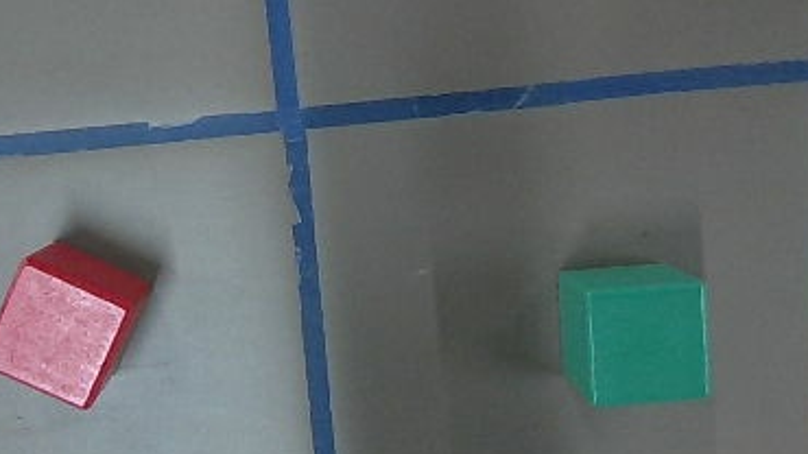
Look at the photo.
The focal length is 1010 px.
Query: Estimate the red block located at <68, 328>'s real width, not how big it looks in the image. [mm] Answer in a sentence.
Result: The red block located at <68, 328> has a width of 51 mm.
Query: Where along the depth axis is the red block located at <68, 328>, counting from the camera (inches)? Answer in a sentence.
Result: The z-distance from the camera to the red block located at <68, 328> is 16.1 in.
